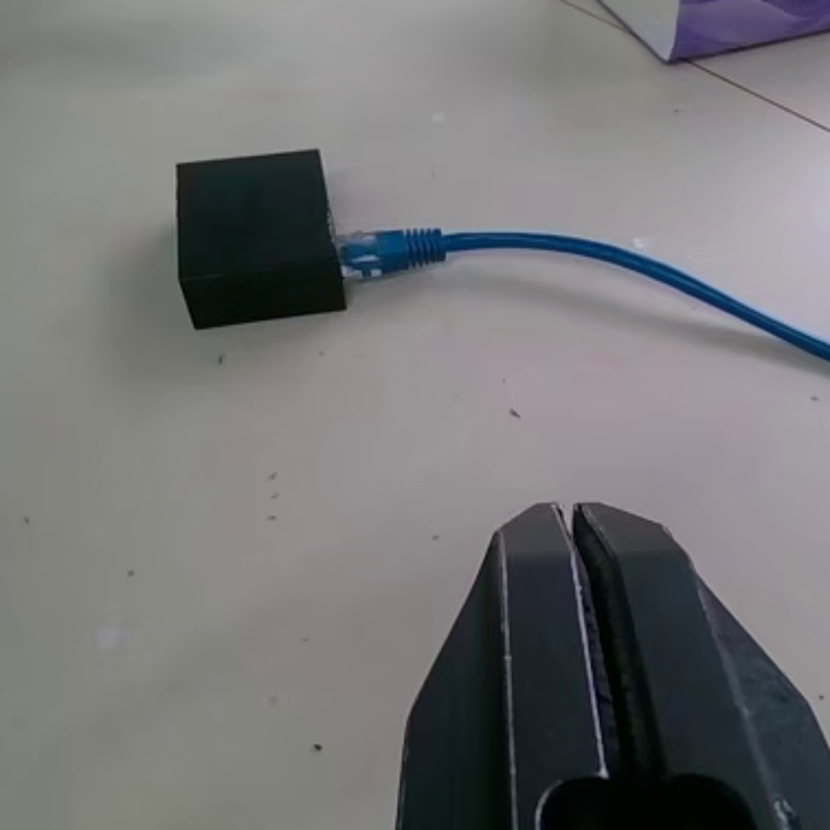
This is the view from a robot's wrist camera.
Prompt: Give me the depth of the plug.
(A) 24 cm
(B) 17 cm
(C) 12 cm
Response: A

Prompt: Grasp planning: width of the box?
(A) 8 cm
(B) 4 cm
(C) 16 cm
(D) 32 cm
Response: B

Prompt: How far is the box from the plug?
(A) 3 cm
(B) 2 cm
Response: A

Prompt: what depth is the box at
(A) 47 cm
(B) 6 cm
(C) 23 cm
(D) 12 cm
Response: C

